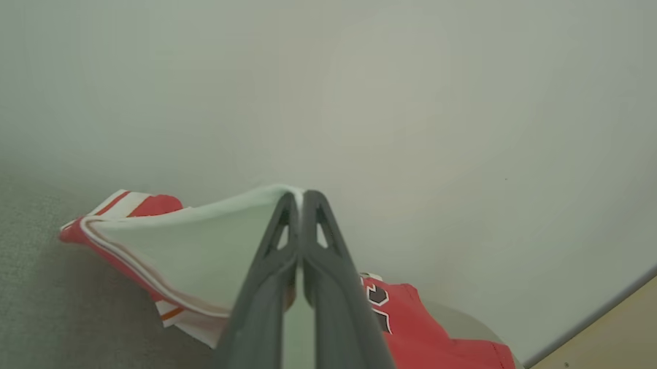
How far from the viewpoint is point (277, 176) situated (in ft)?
1.654

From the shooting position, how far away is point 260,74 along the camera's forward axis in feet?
1.371

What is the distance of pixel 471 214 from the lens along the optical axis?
70.9 centimetres

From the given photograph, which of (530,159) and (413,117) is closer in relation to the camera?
(413,117)

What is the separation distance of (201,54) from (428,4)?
27.8 cm

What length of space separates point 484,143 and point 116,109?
1.797 feet

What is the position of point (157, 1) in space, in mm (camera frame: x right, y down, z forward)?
(-171, -184, 340)

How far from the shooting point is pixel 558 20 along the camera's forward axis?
519mm

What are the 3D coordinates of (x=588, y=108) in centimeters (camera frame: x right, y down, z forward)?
(44.8, -13.2, 64.4)

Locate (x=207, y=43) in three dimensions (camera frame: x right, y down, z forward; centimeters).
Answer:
(-13.2, -15.5, 37.8)

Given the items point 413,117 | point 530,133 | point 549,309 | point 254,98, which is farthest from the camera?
point 549,309

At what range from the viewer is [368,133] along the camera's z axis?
20.52 inches

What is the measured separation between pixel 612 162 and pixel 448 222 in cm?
37.3

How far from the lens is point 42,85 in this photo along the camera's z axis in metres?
0.338

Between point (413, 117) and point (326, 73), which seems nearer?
point (326, 73)

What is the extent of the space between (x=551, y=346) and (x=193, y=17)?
1.454 meters

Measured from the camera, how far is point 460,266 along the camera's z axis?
0.802m

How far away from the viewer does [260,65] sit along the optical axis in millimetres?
413

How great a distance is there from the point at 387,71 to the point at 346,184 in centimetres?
17.6

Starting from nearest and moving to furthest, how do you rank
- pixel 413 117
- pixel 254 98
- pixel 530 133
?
1. pixel 254 98
2. pixel 413 117
3. pixel 530 133

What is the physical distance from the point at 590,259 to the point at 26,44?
4.053 ft

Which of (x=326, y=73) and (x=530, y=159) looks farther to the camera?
(x=530, y=159)

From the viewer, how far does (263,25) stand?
390 mm
